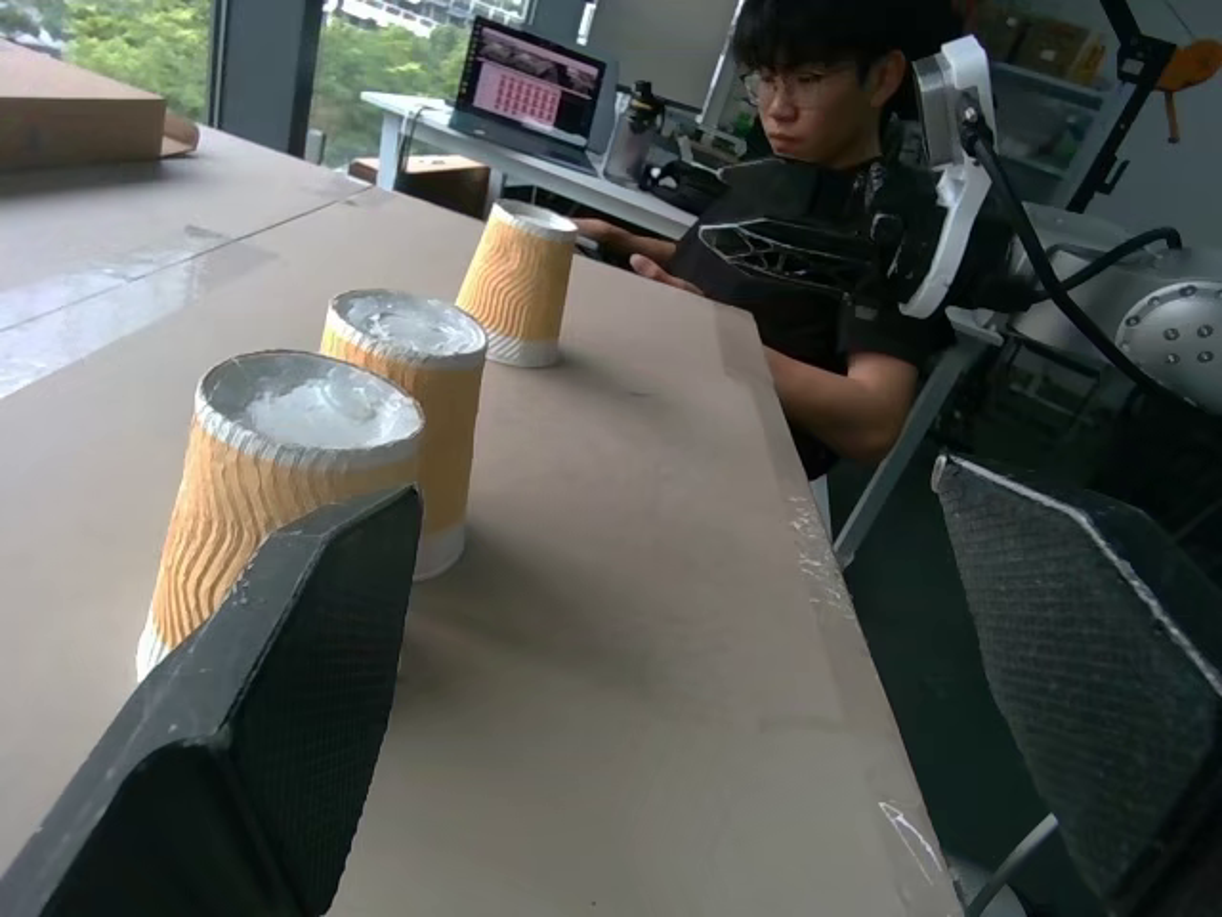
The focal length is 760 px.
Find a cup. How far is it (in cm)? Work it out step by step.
Pixel: (516, 287)
Edges: (503, 361), (526, 205)
Size in pixels = √((526 - 503)² + (361 - 205)²) = 158 px
True size ≈ 10.0 cm
Depth = focal length · true size / size in pixels = 760 · 10.0 / 158 = 48.1 cm
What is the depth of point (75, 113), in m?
0.50
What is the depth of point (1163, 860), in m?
0.06
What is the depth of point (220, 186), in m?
0.58
